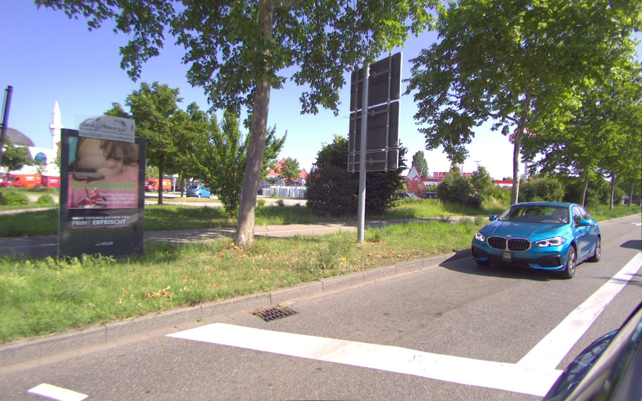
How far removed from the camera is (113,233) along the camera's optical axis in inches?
257

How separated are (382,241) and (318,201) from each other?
8.92 metres

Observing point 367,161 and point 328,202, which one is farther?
point 328,202

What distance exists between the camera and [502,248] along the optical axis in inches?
265

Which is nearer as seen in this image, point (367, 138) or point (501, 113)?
point (367, 138)

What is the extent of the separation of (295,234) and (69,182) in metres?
5.76

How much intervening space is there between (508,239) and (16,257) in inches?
359

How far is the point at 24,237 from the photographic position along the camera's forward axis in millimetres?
8400

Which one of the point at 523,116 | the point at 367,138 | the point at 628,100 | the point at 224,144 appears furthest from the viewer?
the point at 628,100

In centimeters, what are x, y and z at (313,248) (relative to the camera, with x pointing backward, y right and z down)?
(-785, -7, 119)

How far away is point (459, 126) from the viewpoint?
19.0m

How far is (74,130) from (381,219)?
49.3 ft

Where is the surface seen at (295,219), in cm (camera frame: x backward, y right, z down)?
(-1585, -103, 102)

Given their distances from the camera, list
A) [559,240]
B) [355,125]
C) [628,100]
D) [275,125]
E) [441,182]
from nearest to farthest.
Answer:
[559,240] < [355,125] < [275,125] < [628,100] < [441,182]

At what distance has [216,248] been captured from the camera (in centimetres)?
633

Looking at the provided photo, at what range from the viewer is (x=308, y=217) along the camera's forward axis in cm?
1608

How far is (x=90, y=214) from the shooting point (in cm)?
629

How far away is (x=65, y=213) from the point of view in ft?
19.8

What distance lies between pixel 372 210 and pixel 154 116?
14.2 metres

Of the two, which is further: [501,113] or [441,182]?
[441,182]

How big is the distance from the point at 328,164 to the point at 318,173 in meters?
0.77

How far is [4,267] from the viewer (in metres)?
4.95

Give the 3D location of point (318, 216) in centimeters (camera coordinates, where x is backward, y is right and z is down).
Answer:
(-1820, 10, 106)
